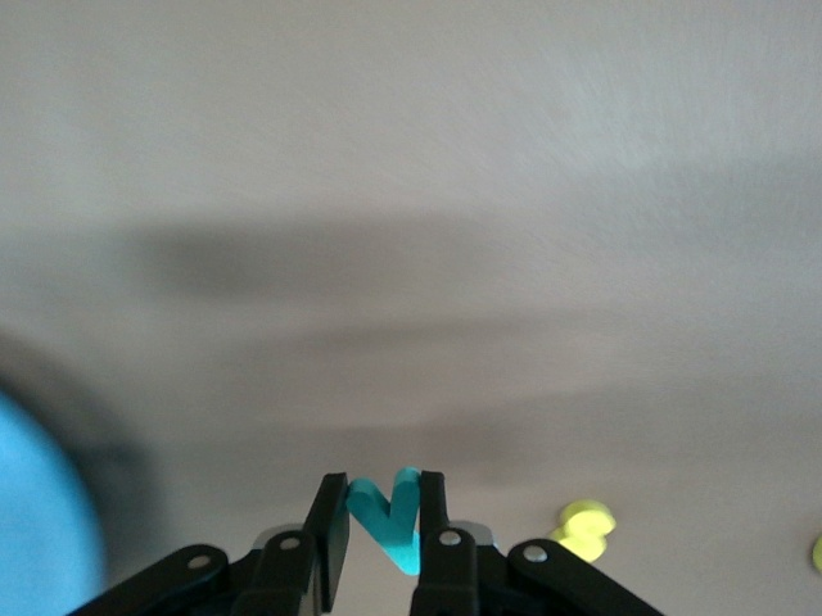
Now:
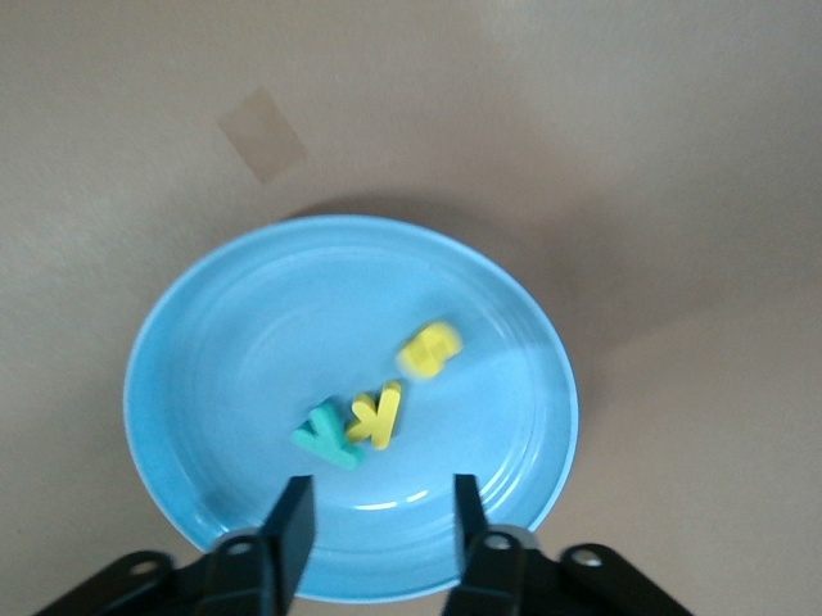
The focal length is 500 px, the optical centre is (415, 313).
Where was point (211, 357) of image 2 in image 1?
out of view
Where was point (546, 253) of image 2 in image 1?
[133, 438]
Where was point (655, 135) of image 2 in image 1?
[257, 368]
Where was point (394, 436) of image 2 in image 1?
out of view
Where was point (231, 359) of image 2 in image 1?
out of view
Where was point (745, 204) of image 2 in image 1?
[337, 462]
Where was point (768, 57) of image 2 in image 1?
[372, 339]
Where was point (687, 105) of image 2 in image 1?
[292, 353]
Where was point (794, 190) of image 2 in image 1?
[385, 466]
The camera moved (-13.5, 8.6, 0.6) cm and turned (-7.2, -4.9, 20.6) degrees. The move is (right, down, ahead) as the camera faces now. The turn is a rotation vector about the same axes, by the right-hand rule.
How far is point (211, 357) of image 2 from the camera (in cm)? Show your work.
Same point in image 1: out of view, so can't triangulate
Estimated depth: about 22.2 cm
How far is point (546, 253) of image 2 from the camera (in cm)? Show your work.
Same point in image 1: (133, 438)
Lens distortion: small
Corrected for the turn = (133, 438) rotated by (7.2, 4.9, -20.6) degrees = (240, 447)
Shift in x = 240 - 546 = -306 px
Pixels from centre = 240 - 415 = -175 px
Depth = (focal length * move right - pixels from centre * move ahead) / shift = (500 * (-13.5) - (-175) * 0.6) / (-306) = (-6750 - (-105)) / (-306) = -6645 / (-306) = 21.7 cm
